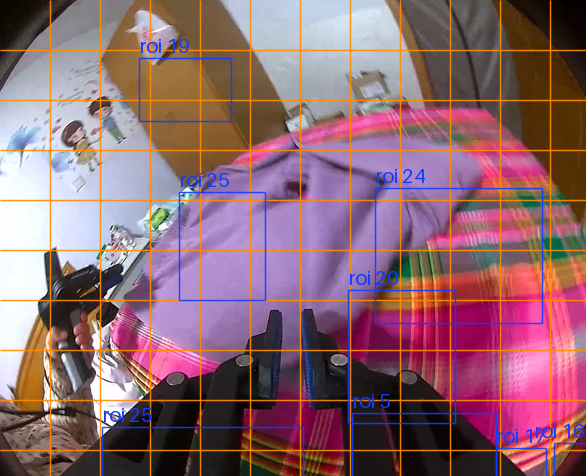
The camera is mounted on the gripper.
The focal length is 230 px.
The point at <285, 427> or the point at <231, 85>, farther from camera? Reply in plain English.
I'd go with the point at <231, 85>.
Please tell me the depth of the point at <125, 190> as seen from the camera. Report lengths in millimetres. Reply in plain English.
It's 1248 millimetres away.
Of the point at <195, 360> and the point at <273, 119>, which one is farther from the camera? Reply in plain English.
The point at <273, 119>, it's more distant.
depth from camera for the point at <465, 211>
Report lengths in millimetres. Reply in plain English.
170 millimetres from the camera.
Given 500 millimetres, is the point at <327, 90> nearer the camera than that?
no
